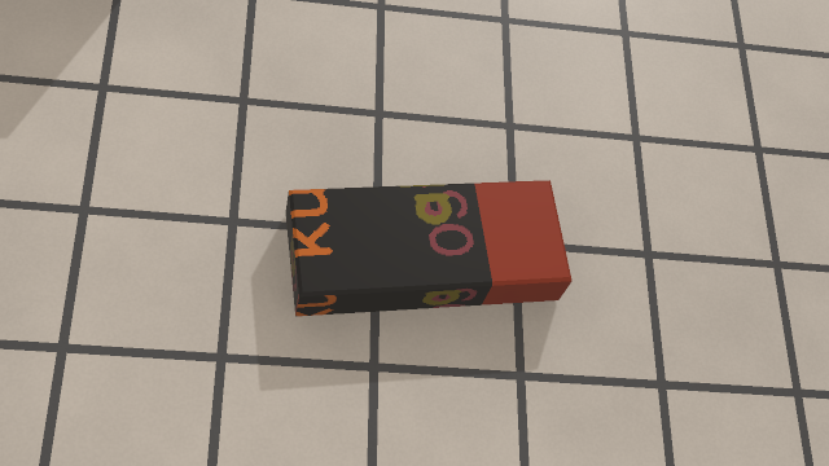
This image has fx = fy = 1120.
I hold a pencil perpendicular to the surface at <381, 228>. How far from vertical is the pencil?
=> Roughly 0 deg.
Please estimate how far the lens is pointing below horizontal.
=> Roughly 61 deg.
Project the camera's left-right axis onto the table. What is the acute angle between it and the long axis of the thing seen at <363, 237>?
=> Roughly 8 deg.
